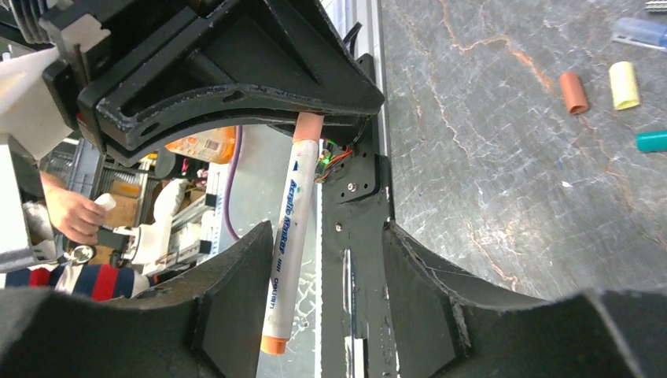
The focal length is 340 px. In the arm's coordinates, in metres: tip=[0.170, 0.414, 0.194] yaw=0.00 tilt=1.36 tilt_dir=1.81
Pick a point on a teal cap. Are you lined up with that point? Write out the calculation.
Teal cap: pixel (651, 141)
Spot straight below the gripper: (505, 269)
Gap right in the image ≈ 0.105 m
Gap up in the image ≈ 0.066 m
Image right, in the arm's axes = (cos(yaw), sin(yaw)) = (cos(0.00), sin(0.00)) = (1.000, 0.000)
Image up, in the arm's axes = (-sin(yaw), cos(yaw)) = (0.000, 1.000)
Move = gap right * image right + gap up * image up = 0.105 * (1.000, 0.000) + 0.066 * (0.000, 1.000) = (0.105, 0.066) m
Goal = tip + move = (0.170, 0.414) + (0.105, 0.066) = (0.275, 0.480) m
Length of the move = sqrt(0.105^2 + 0.066^2) = 0.124 m
Lined up (within 0.02 m)? 0.124 >= 0.02, so no
